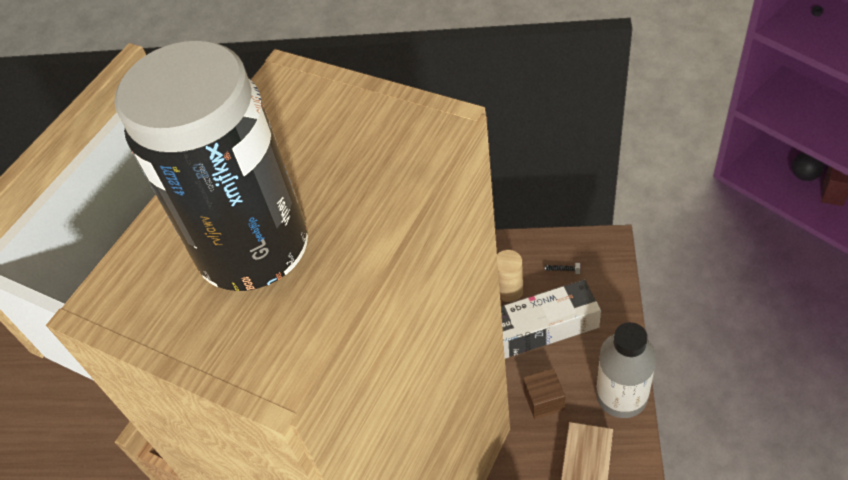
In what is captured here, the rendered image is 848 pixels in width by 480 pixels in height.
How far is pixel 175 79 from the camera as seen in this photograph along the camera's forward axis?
395mm

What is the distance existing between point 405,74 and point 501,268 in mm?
313

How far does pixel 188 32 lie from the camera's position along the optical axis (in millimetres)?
2645

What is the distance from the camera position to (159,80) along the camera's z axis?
1.298ft

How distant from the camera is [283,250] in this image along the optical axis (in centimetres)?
46.1

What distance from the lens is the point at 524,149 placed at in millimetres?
1220

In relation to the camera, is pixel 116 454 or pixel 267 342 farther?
pixel 116 454

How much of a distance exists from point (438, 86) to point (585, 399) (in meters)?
0.45

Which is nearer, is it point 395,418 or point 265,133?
point 265,133

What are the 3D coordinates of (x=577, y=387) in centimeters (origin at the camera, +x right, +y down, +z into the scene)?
(16.0, 15.4, 91.7)

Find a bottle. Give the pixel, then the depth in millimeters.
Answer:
(625,371), 822 millimeters

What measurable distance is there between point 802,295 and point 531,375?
3.983 ft

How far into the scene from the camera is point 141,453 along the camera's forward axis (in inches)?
31.30

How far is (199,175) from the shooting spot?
396 mm

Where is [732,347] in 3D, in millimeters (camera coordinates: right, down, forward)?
(642, 224, 1831)

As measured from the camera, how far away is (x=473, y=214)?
57.3cm

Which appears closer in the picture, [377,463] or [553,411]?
[377,463]

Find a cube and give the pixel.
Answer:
(544, 393)

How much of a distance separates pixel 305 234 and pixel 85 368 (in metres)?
0.16
